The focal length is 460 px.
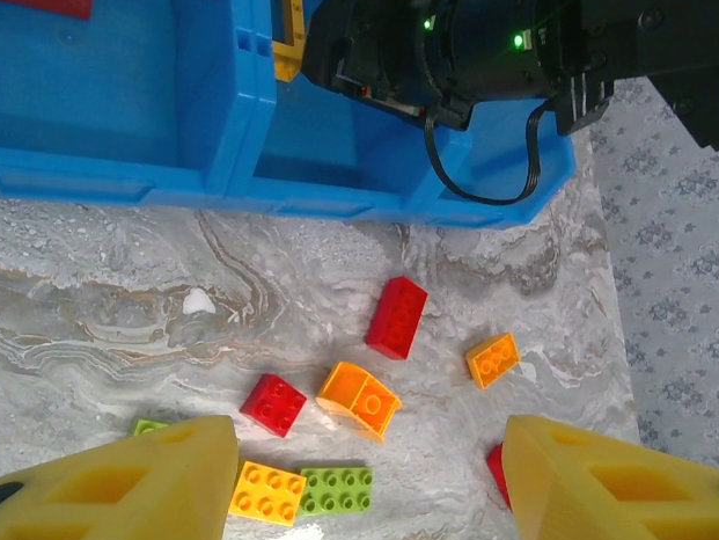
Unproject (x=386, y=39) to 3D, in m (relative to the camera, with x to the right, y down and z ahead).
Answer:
(0.015, -0.127, 0.249)

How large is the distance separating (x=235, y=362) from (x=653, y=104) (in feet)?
2.319

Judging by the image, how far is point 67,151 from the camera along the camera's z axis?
0.276 meters

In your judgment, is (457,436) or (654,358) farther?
(654,358)

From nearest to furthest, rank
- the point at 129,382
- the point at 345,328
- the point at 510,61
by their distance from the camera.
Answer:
the point at 510,61, the point at 129,382, the point at 345,328

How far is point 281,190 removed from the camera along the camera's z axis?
29.6 cm

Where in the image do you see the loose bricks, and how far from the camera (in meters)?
(396, 316), 0.377 meters

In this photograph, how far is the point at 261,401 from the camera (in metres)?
0.304

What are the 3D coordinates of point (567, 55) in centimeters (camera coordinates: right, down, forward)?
(8.4, -8.7, 18.1)

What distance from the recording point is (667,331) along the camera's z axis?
2.148 feet

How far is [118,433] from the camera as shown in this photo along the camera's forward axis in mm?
270

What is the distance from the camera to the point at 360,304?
1.262ft

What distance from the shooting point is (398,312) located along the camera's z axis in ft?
1.243

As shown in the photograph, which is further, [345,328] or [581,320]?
[581,320]

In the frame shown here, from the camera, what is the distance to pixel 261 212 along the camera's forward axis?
31.9 centimetres

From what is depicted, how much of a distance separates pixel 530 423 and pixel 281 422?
0.825 ft

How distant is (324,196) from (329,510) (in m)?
0.223

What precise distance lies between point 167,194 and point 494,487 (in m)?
0.395
